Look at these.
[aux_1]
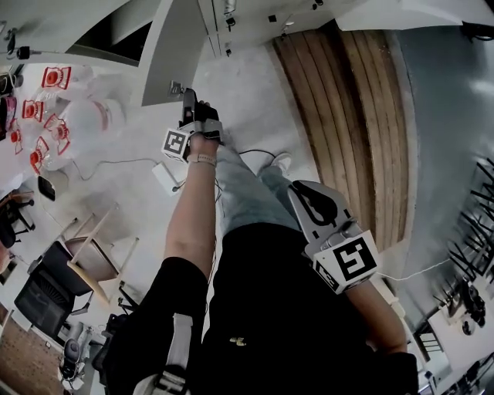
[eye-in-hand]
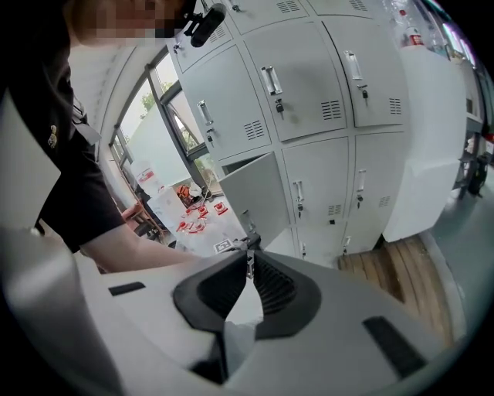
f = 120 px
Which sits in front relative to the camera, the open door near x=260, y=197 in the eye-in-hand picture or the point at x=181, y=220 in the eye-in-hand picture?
open door near x=260, y=197 in the eye-in-hand picture
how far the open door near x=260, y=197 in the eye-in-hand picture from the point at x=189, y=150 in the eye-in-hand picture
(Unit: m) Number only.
1.375
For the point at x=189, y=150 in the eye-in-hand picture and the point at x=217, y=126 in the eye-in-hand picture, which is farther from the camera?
point at x=189, y=150 in the eye-in-hand picture
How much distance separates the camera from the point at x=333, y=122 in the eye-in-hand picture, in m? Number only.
0.317
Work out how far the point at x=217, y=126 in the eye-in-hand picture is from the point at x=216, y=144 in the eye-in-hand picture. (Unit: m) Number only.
0.079
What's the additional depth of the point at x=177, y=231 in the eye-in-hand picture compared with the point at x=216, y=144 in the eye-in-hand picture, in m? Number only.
0.614
